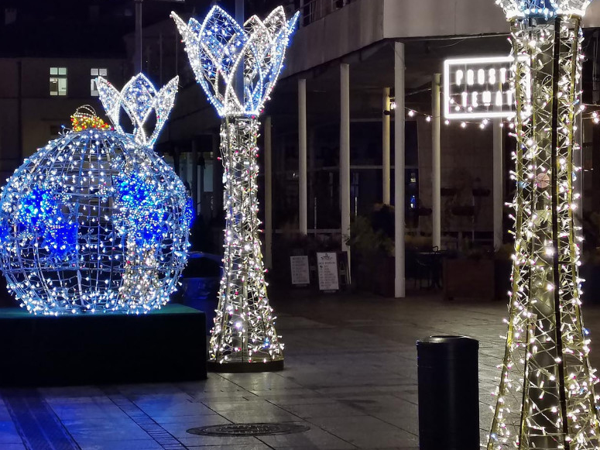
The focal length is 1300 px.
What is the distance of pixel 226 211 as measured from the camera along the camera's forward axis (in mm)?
15054

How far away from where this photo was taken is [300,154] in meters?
30.9

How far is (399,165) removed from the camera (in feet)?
83.3

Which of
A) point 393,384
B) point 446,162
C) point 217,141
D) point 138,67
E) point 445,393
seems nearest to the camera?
point 445,393

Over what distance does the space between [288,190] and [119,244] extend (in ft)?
102

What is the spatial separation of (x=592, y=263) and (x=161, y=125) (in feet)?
27.3

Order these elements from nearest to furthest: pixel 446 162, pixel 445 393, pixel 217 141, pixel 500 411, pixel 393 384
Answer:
pixel 500 411
pixel 445 393
pixel 393 384
pixel 446 162
pixel 217 141

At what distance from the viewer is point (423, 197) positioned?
37396 mm

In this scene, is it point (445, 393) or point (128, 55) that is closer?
point (445, 393)

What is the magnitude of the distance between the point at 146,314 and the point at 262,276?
184 centimetres

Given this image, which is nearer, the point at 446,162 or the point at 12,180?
the point at 12,180

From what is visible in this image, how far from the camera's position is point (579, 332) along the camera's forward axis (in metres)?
7.36

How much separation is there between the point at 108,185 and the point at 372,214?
15.6 metres

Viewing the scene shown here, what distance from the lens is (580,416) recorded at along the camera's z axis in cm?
726

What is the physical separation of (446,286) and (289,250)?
567 centimetres

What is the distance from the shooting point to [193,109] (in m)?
46.4

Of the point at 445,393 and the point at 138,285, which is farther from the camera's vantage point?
the point at 138,285

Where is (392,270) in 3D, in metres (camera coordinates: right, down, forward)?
(1.81, 0.90, 25.51)

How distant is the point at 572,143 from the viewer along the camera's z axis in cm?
750

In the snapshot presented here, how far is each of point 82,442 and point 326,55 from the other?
64.4 feet

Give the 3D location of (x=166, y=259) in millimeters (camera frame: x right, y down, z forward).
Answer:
(-1659, 424, 16225)

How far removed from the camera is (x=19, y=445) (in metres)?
9.72

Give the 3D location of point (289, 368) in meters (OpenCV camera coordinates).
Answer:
(-0.12, 1.61, 14.61)
